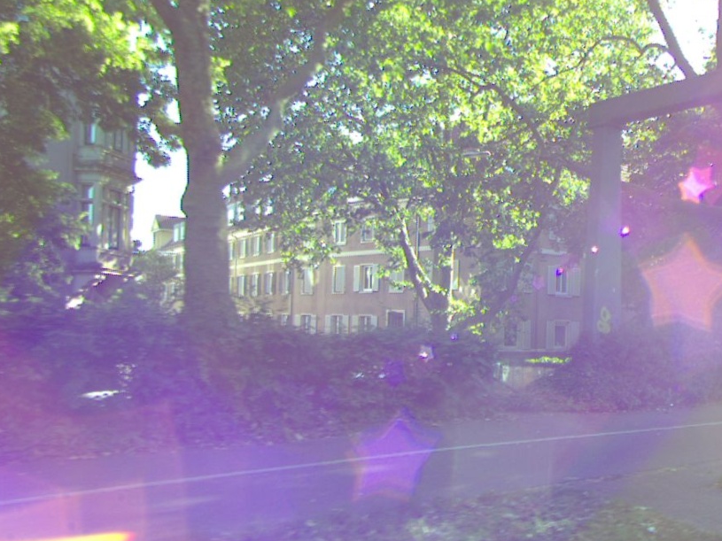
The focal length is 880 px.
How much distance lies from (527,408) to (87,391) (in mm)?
5830

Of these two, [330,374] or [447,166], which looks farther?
[447,166]

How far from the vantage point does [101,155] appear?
112 ft

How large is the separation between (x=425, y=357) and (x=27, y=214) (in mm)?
14315

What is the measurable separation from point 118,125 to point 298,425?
1224 cm

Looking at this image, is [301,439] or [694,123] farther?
[694,123]

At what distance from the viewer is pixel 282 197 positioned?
3159 centimetres

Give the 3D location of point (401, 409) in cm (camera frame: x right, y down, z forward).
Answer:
(51, 162, 1060)

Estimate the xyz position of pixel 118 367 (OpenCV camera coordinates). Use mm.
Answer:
(-2413, 952, 9301)

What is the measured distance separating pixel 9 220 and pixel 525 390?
15522 mm

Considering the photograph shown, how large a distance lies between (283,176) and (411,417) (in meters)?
26.5

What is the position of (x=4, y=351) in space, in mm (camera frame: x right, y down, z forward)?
(-3124, 709, 8328)

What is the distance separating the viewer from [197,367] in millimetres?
9282

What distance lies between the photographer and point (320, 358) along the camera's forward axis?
1036 centimetres

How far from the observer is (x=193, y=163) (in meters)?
9.91

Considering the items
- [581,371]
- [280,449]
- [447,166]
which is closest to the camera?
[280,449]

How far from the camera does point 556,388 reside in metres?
12.6

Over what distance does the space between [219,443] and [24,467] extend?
1839mm

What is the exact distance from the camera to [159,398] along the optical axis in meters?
9.45

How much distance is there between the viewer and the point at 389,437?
9.13 metres

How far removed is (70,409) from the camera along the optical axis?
9.44 m

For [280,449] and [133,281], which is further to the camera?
[133,281]

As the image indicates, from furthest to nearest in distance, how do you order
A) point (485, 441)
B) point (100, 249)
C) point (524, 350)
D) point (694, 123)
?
point (524, 350) > point (100, 249) > point (694, 123) > point (485, 441)
